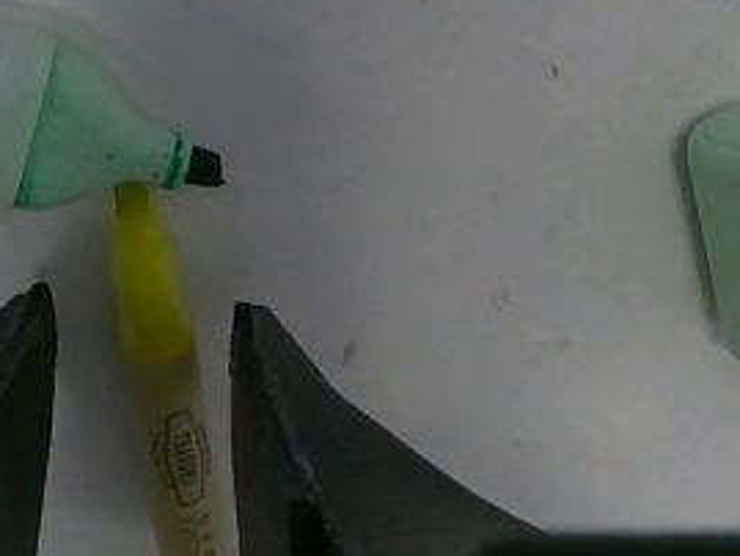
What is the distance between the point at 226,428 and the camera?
16.8 centimetres

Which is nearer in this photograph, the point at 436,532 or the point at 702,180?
the point at 436,532

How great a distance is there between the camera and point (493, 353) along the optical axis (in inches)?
6.83

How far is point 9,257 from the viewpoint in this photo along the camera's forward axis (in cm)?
14.4

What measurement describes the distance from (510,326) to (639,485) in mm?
44

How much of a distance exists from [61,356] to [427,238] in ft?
0.184

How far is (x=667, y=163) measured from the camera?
0.537 feet

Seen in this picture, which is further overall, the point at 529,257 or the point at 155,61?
the point at 529,257

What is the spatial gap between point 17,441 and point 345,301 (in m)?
0.064

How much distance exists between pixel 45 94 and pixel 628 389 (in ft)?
0.354

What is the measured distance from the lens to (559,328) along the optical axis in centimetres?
17.4

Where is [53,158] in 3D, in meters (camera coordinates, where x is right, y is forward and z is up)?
(-0.038, 0.126, 0.014)

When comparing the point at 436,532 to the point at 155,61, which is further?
the point at 155,61

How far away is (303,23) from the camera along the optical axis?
0.452 ft

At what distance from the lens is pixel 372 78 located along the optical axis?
0.144 m

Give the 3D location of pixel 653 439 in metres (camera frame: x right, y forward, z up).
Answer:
(0.046, 0.192, -0.026)

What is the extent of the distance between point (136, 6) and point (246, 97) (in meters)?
0.019

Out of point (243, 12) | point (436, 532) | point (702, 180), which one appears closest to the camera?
point (436, 532)

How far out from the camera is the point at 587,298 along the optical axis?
173mm

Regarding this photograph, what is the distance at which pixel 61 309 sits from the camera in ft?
0.493

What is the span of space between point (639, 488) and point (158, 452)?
86 mm

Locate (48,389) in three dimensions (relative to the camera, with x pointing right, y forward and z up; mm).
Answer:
(-39, 129, -14)

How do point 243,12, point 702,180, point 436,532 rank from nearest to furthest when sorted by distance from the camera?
point 436,532
point 243,12
point 702,180
